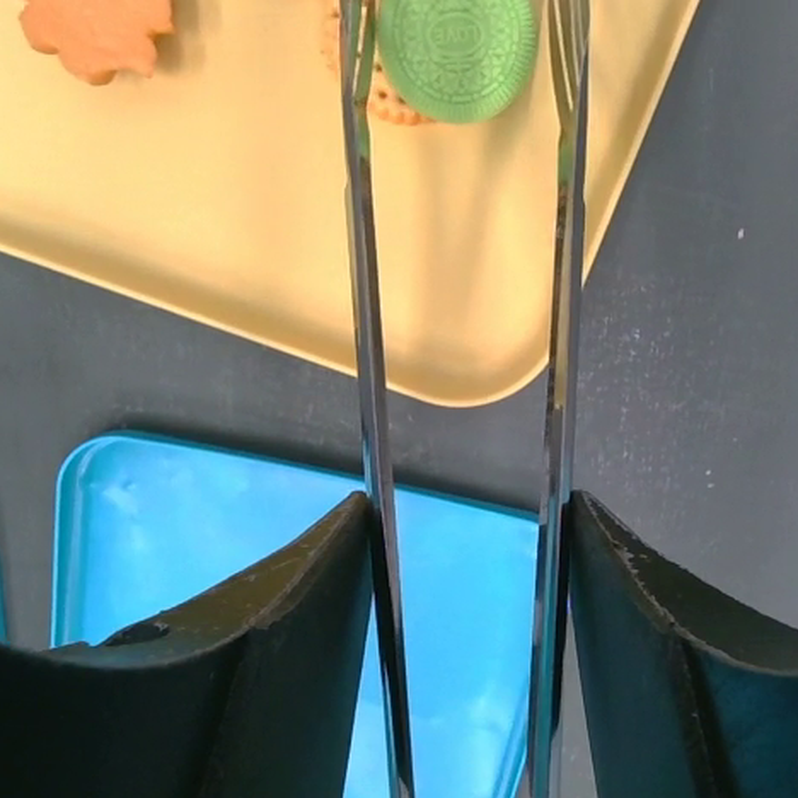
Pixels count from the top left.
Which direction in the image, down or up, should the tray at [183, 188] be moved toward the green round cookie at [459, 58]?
up
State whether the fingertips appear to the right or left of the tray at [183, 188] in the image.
right
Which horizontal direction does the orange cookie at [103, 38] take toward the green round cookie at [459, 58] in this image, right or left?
right
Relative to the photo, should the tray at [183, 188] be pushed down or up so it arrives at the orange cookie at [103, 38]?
up
